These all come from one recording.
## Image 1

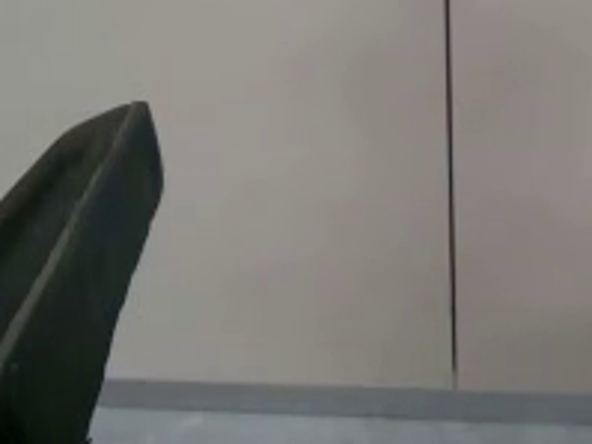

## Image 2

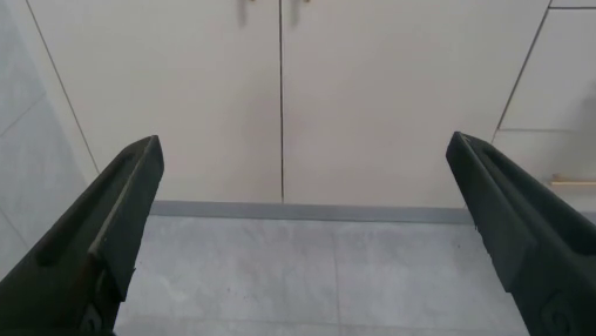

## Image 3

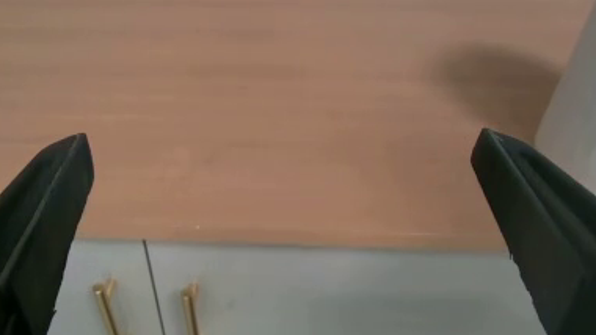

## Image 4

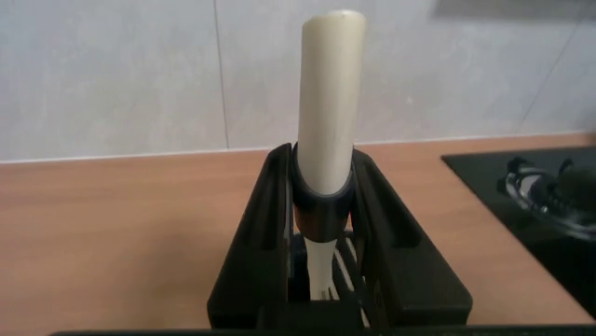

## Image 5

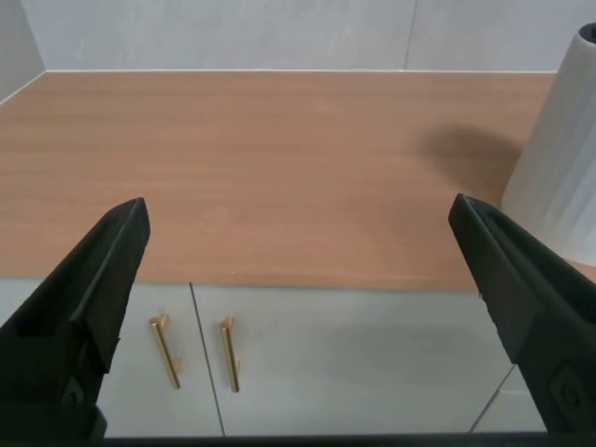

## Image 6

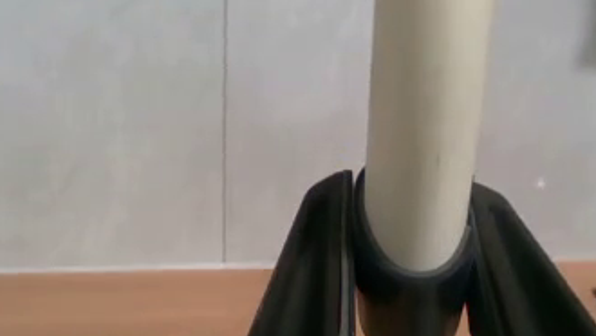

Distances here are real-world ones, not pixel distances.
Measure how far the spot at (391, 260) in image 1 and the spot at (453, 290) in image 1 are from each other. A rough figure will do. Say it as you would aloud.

two inches

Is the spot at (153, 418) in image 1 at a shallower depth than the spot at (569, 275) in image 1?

no

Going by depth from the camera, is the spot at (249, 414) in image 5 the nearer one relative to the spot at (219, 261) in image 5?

no

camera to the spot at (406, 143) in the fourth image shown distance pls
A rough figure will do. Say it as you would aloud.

thirty-one inches

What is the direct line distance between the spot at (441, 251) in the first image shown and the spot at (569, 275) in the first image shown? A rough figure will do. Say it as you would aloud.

four inches

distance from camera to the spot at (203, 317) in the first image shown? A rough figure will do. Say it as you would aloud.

thirty-one inches

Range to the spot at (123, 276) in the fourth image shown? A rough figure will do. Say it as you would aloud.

seventeen inches

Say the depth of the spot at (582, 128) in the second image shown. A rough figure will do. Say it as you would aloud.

thirty-one inches

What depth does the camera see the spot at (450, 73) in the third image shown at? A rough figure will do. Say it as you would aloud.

twenty-six inches

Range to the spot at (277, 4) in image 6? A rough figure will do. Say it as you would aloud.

twenty-seven inches

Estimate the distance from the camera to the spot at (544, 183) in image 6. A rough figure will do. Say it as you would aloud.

twenty-nine inches

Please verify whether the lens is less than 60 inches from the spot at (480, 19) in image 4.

yes

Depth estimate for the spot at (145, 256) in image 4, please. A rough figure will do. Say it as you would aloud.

eighteen inches

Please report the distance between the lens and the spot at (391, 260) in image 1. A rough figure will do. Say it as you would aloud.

twenty-eight inches

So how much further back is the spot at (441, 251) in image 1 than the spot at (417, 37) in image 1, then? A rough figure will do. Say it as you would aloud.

five inches

